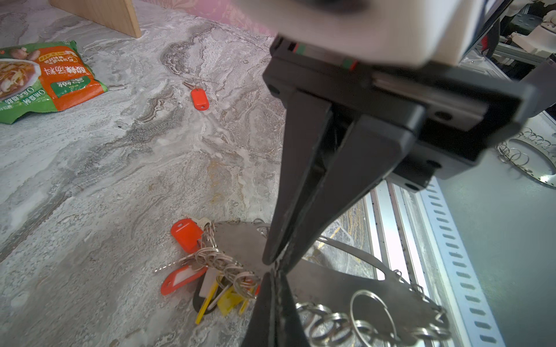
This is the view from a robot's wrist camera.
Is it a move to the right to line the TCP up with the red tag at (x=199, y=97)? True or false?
False
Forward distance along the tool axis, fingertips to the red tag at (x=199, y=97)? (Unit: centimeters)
27.3cm.
